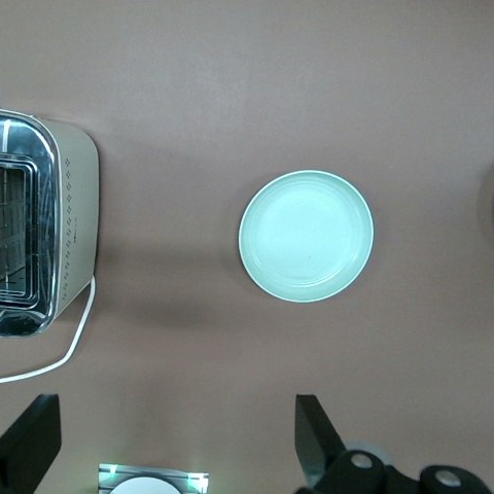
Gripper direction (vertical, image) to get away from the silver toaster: down.
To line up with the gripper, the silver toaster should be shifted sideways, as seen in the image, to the right.
